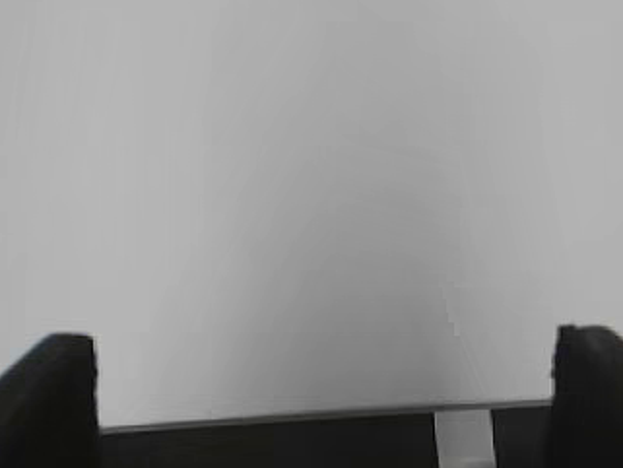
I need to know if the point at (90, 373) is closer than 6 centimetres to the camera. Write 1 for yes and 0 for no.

0

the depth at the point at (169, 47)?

Estimated at 35.9 centimetres.

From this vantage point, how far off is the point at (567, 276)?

33.5 centimetres, roughly.

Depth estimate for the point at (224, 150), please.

That's 34.7 centimetres.

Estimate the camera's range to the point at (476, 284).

The camera is 33.4 centimetres from the point at (476, 284).

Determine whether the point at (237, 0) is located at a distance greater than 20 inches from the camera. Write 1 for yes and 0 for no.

0

